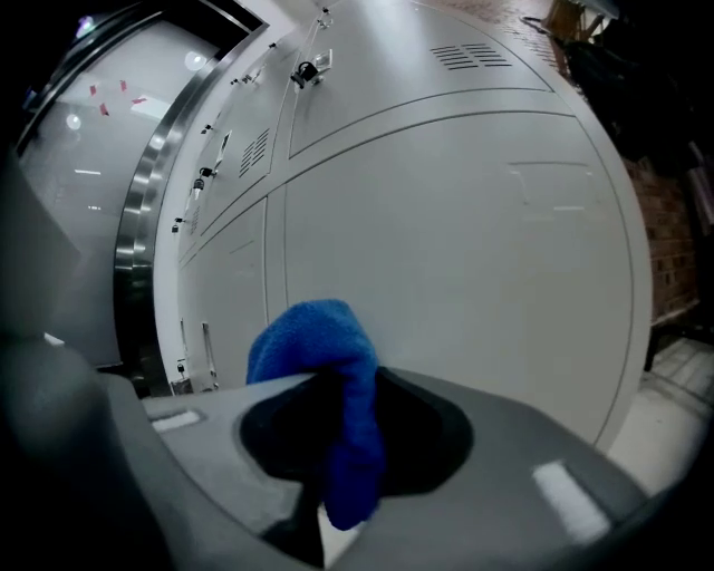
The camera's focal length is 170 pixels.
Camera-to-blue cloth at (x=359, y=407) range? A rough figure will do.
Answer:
0.09 m.
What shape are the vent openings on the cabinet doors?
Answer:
Narrow, elongated slots
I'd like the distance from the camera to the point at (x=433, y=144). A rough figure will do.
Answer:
0.09 m.
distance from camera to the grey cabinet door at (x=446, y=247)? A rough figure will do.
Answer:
0.09 m.
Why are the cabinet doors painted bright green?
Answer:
The cabinet doors aren't green; they are a pale grey or off-white.
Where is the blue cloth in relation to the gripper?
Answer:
Between the gripper's jaws
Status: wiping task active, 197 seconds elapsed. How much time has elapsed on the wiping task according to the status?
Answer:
The status says 197 seconds have elapsed.
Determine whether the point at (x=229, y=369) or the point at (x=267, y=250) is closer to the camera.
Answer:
The point at (x=267, y=250).
